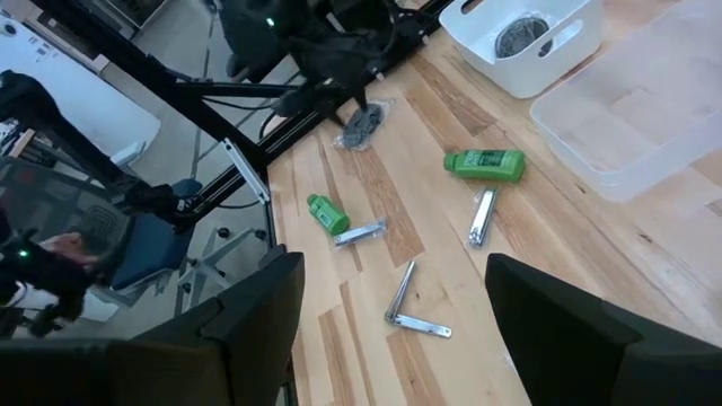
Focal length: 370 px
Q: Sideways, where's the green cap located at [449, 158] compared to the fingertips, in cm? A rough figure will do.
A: 11 centimeters to the right
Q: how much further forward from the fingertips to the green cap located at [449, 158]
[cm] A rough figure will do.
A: approximately 38 centimeters
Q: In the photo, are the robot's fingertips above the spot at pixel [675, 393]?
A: yes
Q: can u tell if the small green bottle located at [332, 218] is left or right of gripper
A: left
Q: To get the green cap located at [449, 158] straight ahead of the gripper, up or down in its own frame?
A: down
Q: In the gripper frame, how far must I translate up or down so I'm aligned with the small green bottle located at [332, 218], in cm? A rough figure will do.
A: 16 centimeters down
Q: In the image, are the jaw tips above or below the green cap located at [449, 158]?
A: below
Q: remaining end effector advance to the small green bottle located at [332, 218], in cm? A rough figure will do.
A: approximately 42 centimeters
